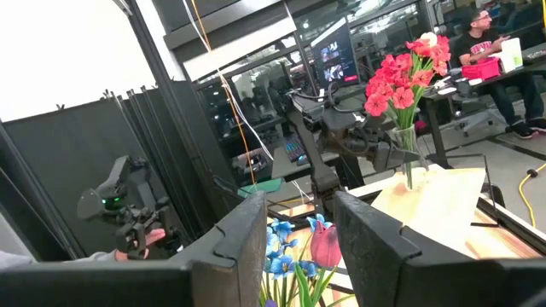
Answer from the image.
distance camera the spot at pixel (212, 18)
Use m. 3.39 metres from the camera.
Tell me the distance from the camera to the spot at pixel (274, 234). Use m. 0.36 metres from the camera.
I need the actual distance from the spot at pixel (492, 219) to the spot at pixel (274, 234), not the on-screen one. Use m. Best guess: 0.59 metres.
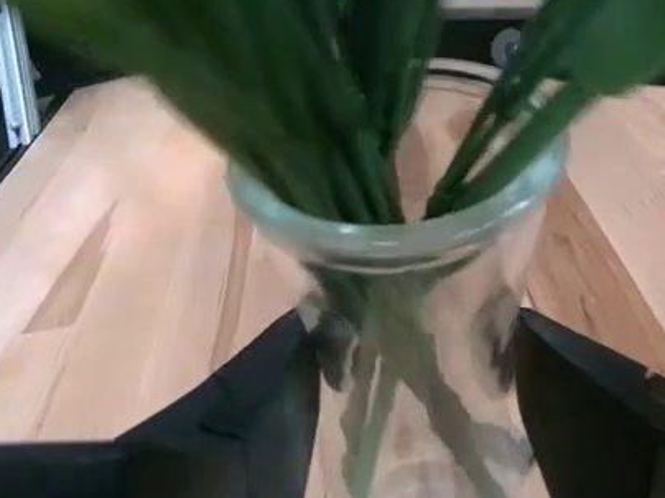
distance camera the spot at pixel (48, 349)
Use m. 0.28 metres from the camera.
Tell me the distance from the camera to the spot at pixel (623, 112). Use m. 0.30 metres from the camera.
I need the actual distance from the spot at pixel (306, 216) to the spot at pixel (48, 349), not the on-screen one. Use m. Best guess: 0.26 metres.
